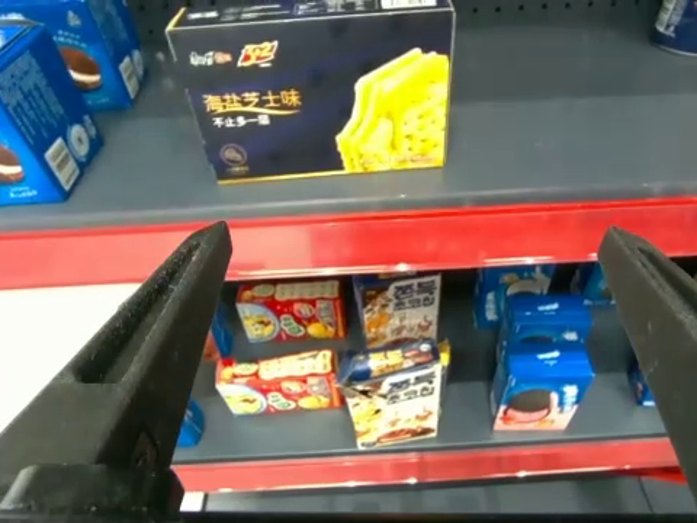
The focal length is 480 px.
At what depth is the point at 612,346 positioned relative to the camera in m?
0.636

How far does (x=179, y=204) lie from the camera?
0.302 meters

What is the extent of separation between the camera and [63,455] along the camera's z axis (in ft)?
0.222

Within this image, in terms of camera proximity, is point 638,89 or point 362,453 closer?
point 638,89

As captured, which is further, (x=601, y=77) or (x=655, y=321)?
(x=601, y=77)

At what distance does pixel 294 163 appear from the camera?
31.3cm

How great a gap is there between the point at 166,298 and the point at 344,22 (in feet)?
0.679

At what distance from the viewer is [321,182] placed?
1.015 feet

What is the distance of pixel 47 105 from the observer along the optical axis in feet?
1.030

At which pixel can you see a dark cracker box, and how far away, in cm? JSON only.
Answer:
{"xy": [327, 87], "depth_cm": 27.8}

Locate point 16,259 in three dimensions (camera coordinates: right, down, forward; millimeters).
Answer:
(-205, -1, 304)

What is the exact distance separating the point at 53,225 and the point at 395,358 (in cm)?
33.6

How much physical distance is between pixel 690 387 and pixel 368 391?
1.439ft

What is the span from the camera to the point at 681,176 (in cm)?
27.9

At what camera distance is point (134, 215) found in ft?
0.983

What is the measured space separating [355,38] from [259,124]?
0.079 m

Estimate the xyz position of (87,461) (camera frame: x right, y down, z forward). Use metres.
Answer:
(-0.036, 0.028, 0.067)

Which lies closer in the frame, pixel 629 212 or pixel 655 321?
pixel 655 321
